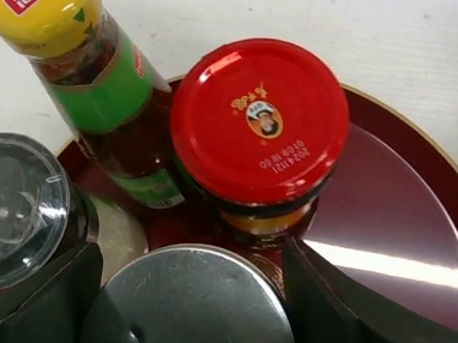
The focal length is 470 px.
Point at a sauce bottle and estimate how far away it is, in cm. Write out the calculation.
Pixel: (113, 98)
Endpoints: (57, 106), (137, 48)
Span in the image = sqrt((137 - 57)^2 + (106 - 48)^2) = 99 px
Real span: about 3.6 cm
Depth = focal length * real span / span in the image = 470 * 3.6 / 99 = 17.1 cm
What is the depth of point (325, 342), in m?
0.090
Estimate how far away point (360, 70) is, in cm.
32.1
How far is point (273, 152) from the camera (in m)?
0.167
